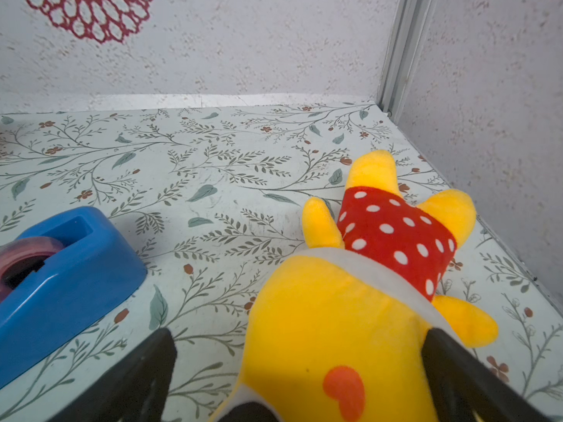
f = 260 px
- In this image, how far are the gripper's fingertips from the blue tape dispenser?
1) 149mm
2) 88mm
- 1) 149mm
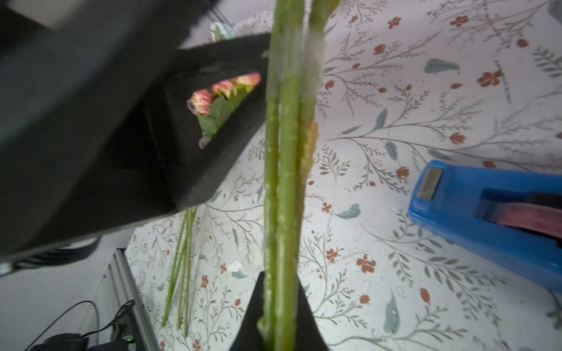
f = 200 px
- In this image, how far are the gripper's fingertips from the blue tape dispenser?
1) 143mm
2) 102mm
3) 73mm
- 1) 143mm
